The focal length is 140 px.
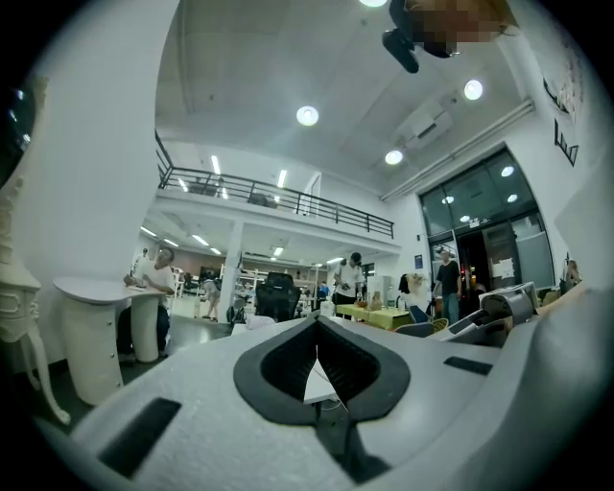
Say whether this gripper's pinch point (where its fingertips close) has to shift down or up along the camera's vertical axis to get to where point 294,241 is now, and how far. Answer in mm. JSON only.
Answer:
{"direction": "up", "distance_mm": 213}

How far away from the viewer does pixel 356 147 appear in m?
4.333

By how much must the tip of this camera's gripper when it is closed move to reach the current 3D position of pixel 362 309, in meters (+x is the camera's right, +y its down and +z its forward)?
(0.734, 0.875, 1.868)

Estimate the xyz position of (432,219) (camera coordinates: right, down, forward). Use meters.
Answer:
(4.328, -0.981, 4.306)

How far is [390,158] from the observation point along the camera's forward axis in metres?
3.947

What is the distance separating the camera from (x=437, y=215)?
410.2 centimetres

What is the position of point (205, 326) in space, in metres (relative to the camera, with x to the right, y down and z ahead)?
(-2.217, 1.685, 2.418)

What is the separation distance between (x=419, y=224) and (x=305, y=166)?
15.147 ft

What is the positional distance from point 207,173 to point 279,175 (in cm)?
308.1

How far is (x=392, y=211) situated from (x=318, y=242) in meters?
3.799

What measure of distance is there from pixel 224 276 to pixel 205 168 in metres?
5.564

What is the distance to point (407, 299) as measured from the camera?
426.7cm

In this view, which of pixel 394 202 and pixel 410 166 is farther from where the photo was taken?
pixel 394 202

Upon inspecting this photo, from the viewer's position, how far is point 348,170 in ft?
17.200

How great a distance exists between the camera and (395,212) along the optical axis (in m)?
5.546

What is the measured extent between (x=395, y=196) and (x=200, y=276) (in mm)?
9611

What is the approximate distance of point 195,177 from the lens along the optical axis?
326.2cm

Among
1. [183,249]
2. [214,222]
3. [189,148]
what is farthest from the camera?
[183,249]

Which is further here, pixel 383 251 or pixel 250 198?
pixel 383 251

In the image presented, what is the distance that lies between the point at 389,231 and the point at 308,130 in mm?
4689

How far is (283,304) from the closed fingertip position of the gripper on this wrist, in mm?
1639

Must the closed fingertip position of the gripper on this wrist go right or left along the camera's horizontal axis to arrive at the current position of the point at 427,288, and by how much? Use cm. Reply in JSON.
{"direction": "right", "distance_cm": 348.7}

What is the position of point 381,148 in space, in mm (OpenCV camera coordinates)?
(2420, -3425, 4209)

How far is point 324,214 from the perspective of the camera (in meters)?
4.592

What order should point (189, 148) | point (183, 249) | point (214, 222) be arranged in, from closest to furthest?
point (214, 222)
point (189, 148)
point (183, 249)

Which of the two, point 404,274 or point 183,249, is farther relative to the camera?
point 183,249

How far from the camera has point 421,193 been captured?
183.30 inches
